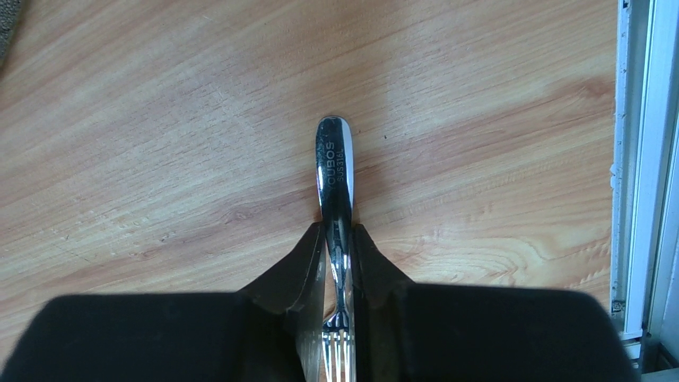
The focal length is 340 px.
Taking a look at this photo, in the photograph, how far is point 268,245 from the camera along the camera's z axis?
157 millimetres

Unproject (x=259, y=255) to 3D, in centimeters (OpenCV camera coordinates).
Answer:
(-3.5, 3.1, 16.0)

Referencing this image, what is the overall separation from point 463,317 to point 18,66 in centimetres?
14.8

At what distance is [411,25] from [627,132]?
0.312 feet

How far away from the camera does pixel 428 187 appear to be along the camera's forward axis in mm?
139

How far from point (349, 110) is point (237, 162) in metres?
0.048

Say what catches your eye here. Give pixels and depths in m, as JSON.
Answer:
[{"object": "fork", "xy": [334, 171], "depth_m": 0.128}, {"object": "metal frame rail", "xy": [637, 159], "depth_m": 0.138}]

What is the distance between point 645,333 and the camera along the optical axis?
210 millimetres

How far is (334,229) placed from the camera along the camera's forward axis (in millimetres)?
140

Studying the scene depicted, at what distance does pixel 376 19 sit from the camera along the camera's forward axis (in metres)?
0.104

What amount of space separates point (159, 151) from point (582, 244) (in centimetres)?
18.8

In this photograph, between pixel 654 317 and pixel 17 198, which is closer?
pixel 17 198

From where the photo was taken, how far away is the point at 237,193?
0.140m

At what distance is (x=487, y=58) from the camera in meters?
0.110

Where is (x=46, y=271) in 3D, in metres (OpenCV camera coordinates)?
(-0.141, 0.040, 0.165)

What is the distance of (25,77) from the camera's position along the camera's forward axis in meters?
0.112

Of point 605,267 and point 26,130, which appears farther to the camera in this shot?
point 605,267

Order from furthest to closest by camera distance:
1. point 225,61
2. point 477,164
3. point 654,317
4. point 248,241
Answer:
point 654,317 > point 248,241 > point 477,164 > point 225,61
